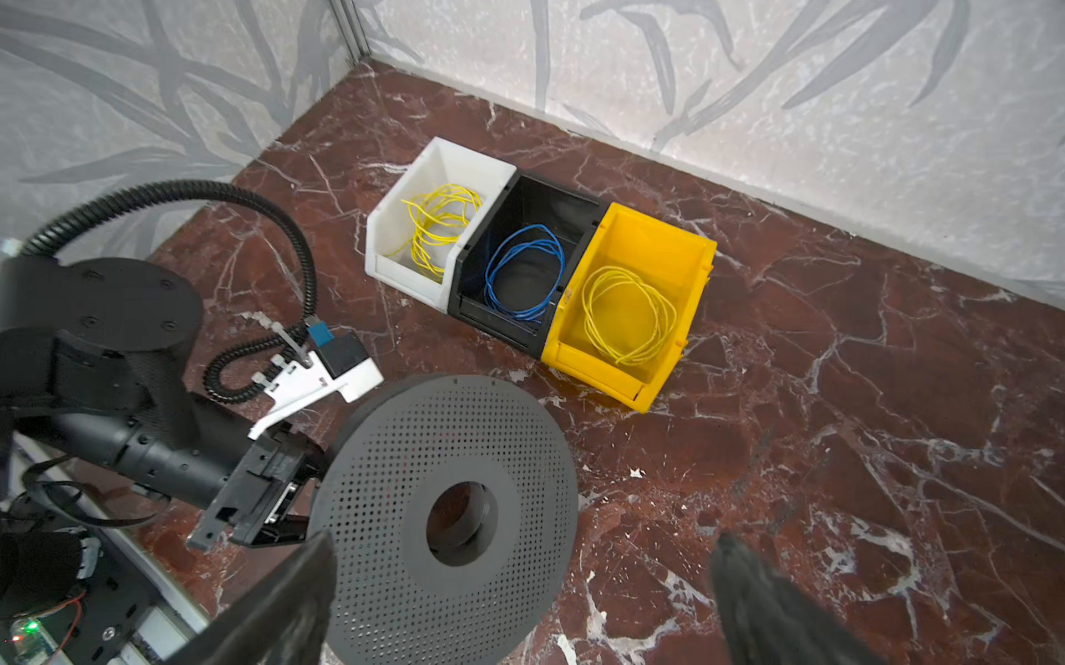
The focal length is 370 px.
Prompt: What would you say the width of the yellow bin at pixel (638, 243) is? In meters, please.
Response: The estimated width of the yellow bin at pixel (638, 243) is 0.123 meters.

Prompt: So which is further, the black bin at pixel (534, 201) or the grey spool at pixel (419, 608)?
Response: Between the black bin at pixel (534, 201) and the grey spool at pixel (419, 608), the one lying at greater depth is the black bin.

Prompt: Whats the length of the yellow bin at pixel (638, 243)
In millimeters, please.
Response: The real-world length of the yellow bin at pixel (638, 243) comes to approximately 182 millimeters.

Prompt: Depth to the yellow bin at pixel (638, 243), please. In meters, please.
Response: From the viewpoint of this photo, the yellow bin at pixel (638, 243) is 0.436 meters away.

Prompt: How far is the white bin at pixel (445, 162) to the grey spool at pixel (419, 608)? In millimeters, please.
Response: From the white bin at pixel (445, 162) to the grey spool at pixel (419, 608) it is 454 millimeters.

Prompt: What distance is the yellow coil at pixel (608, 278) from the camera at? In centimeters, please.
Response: Looking through the camera, the yellow coil at pixel (608, 278) is about 43.6 centimeters away.

